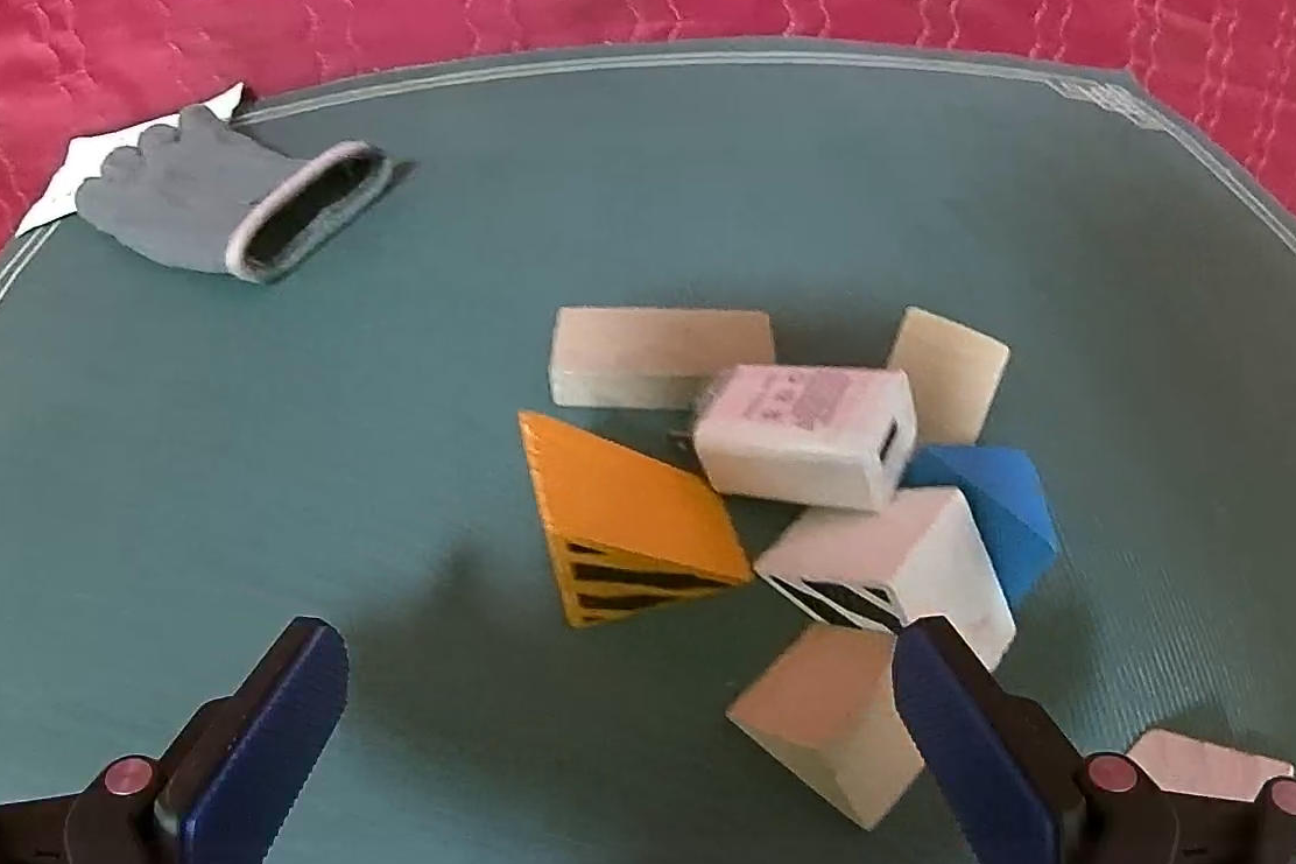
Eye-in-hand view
* **the white block at (x=779, y=434) width:** 31 mm
* **the white block at (x=779, y=434) longest visible dimension:** 51 mm
* **the grey glove depth estimate:** 269 mm
